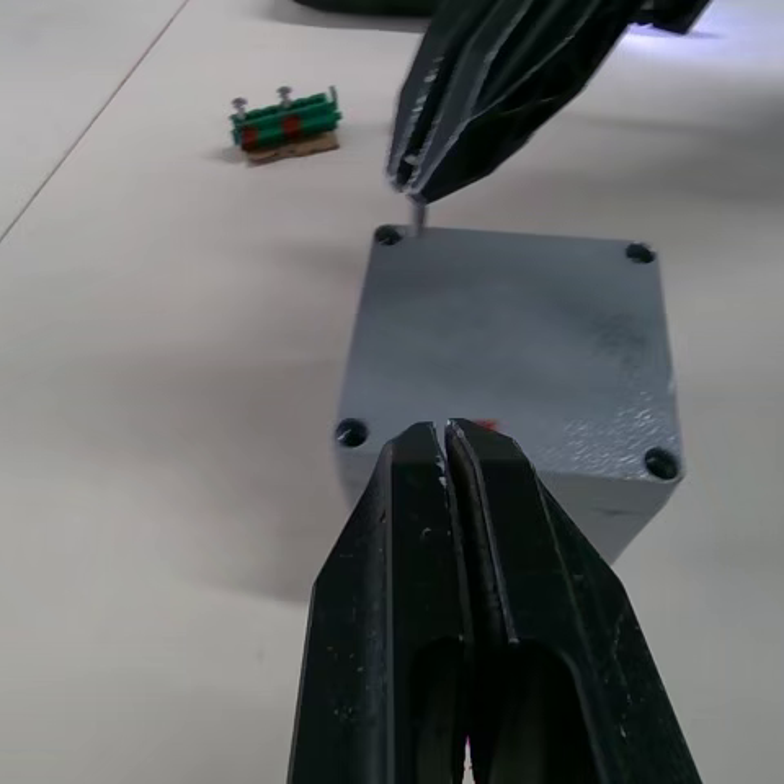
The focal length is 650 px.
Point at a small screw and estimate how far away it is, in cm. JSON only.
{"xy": [637, 252], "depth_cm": 16.5}
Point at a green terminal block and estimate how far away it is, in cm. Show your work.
Pixel: (289, 129)
Endpoints: (233, 131), (341, 113)
Apparent span = √((341 - 233)² + (131 - 113)²) = 109 px
Real span ≈ 5.0 cm
Distance = focal length × real span / apparent span = 650 × 5.0 / 109 = 29.8 cm
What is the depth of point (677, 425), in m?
0.135
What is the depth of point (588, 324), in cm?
15.0
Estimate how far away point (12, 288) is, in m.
0.260
